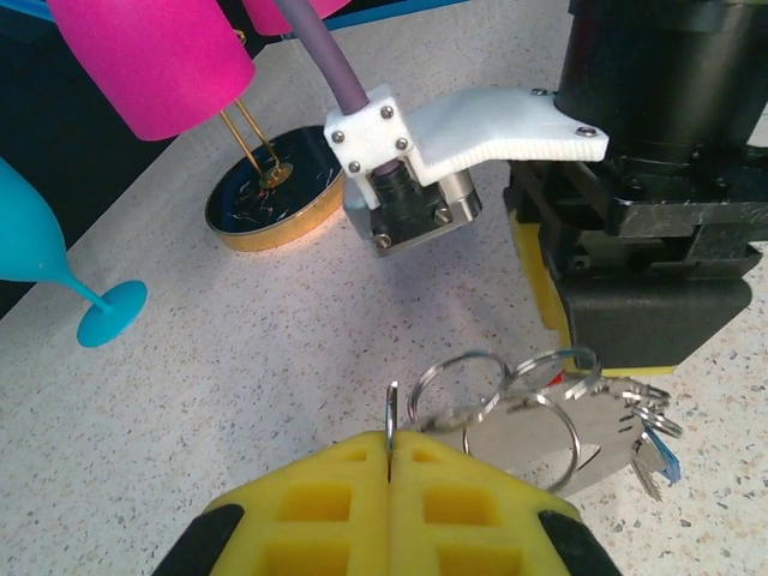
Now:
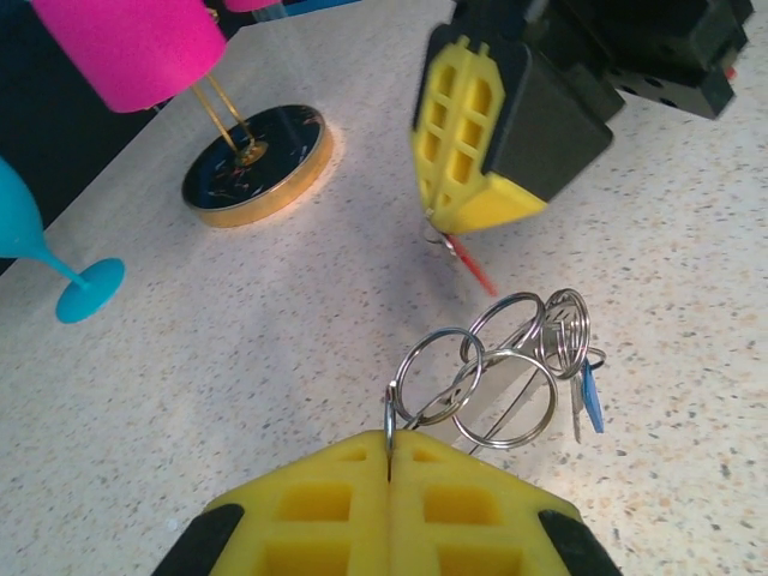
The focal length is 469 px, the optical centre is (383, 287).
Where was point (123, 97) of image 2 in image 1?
[149, 125]
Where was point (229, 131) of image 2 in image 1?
[253, 152]
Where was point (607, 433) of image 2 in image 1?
[667, 499]
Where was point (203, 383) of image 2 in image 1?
[225, 418]
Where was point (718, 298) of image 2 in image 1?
out of view
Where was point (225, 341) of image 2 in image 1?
[247, 373]
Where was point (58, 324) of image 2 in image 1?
[78, 348]
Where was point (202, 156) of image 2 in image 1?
[226, 177]
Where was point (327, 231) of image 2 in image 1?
[354, 258]
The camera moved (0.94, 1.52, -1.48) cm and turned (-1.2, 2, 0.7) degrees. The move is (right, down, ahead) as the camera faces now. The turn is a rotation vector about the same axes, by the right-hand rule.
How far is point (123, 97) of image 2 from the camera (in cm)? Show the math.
Match in image 1: (149, 125)
Lens distortion: small
With the camera's turn undone = (149, 125) rotated by (1.2, -2, -0.7) degrees = (124, 114)
Shift in y = 114 - 97 = 17 px
Pixels from centre = 114 - 287 = -173 px
Depth = (focal length * move down - pixels from centre * move ahead) / shift = (469 * 1.52 - (-173) * (-1.48)) / 17 = (712.88 - 256.04) / 17 = 456.84 / 17 = 26.9 cm
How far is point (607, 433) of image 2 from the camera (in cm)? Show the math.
Match in image 1: (667, 499)
Lens distortion: small
With the camera's turn undone = (667, 499) rotated by (1.2, -2, -0.7) degrees = (645, 480)
Shift in y = 480 - 433 = 47 px
Pixels from centre = 480 - 287 = 193 px
Depth = (focal length * move down - pixels from centre * move ahead) / shift = (469 * 1.52 - 193 * (-1.48)) / 47 = (712.88 - (-285.64)) / 47 = 998.52 / 47 = 21.2 cm
